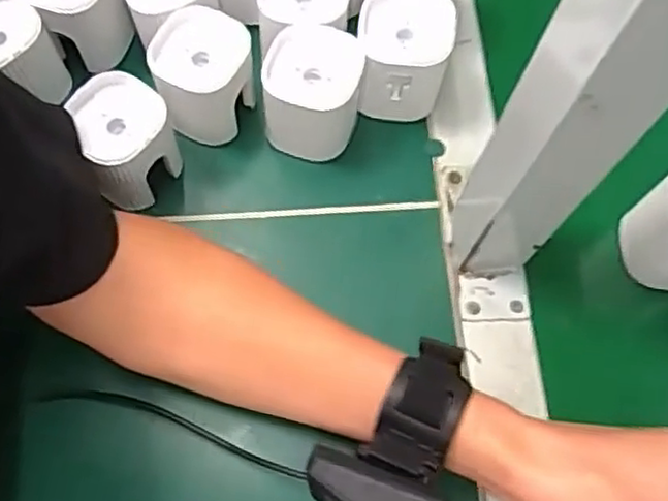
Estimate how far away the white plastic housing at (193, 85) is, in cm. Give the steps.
Opposite edges: (200, 5), (200, 144)
Real size ~ 8.6 cm
Size in the image = 144 - 5 = 139 px
Focal length ~ 700 px
Distance from the camera = focal length * real size / size in the image = 700 * 8.6 / 139 = 43.3 cm
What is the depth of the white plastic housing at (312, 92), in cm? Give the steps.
Opposite edges: (312, 23), (312, 162)
Real size ~ 8.4 cm
Size in the image = 162 - 23 = 139 px
Distance from the camera = focal length * real size / size in the image = 700 * 8.4 / 139 = 42.3 cm
